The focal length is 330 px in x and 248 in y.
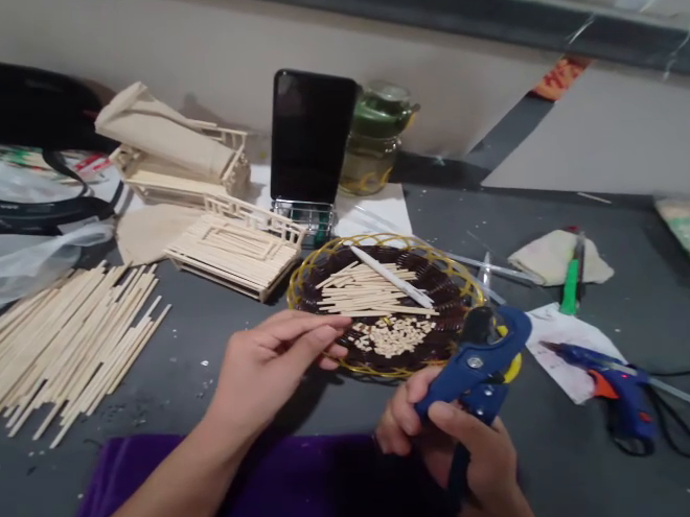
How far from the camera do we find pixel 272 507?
0.248 m

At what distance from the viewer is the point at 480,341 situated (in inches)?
9.33

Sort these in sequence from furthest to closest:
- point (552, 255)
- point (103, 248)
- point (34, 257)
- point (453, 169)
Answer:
point (453, 169), point (552, 255), point (103, 248), point (34, 257)

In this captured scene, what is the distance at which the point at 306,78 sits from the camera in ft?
1.049

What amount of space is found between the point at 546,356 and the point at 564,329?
0.056 meters

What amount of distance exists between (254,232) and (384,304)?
18.1cm

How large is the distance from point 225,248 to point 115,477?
282 mm

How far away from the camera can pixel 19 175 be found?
1.274 feet

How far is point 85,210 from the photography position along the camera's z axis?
36.2 centimetres

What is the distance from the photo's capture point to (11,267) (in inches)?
11.94

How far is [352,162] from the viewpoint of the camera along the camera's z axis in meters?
0.436

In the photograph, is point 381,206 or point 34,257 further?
point 381,206

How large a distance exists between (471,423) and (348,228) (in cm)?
32.0

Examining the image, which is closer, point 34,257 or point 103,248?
point 34,257

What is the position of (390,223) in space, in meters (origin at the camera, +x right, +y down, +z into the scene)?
(0.062, -0.063, 0.471)

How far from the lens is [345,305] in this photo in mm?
366

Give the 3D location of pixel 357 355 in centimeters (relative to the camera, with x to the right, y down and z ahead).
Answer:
(1.2, 13.3, 32.9)

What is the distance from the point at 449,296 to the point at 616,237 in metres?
0.367

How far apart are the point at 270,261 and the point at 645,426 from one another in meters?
0.453

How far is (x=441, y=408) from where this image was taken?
0.214 m

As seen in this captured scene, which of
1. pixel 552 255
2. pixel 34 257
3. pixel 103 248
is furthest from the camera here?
pixel 552 255

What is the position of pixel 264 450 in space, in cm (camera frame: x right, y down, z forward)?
(-7.1, 22.5, 26.9)
